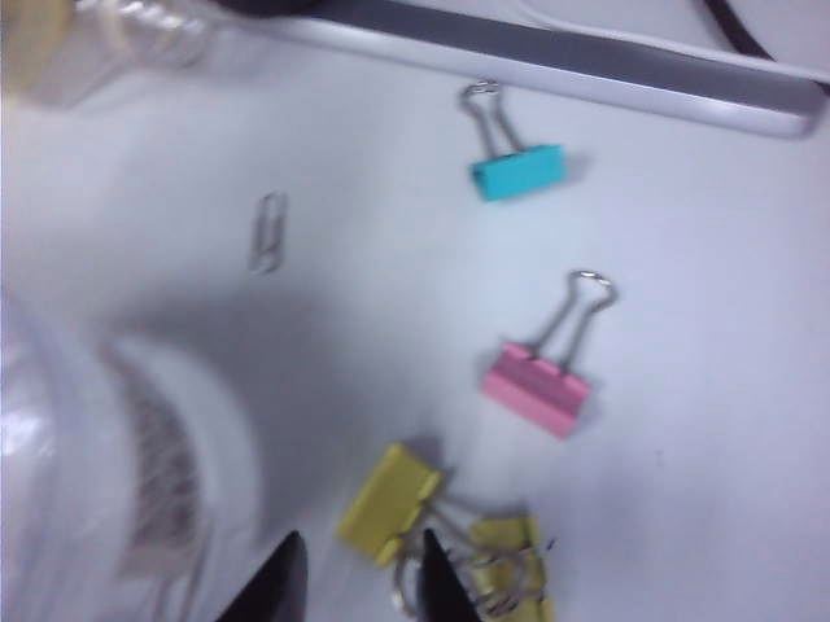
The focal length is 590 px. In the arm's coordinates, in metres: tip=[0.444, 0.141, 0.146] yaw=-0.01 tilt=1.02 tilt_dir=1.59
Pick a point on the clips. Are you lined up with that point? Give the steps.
Clips: pixel (391, 503)
Going straight down, the gripper lands at: (396, 563)
Error right in the picture ≈ -0.001 m
Error up in the picture ≈ 0.014 m
Picture right, in the arm's axes = (cos(yaw), sin(yaw)) = (cos(-0.01), sin(-0.01)) = (1.000, -0.010)
Picture up, in the arm's axes = (-sin(yaw), cos(yaw)) = (0.010, 1.000)
Move = error right * picture right + error up * picture up = -0.001 * (1.000, -0.010) + 0.014 * (0.010, 1.000) = (-0.001, 0.014) m
Target = tip + move = (0.444, 0.141) + (-0.001, 0.014) = (0.443, 0.155) m
Length of the move = sqrt((-0.001)^2 + 0.014^2) = 0.014 m
Lined up (within 0.02 m)? 0.014 < 0.02, so yes
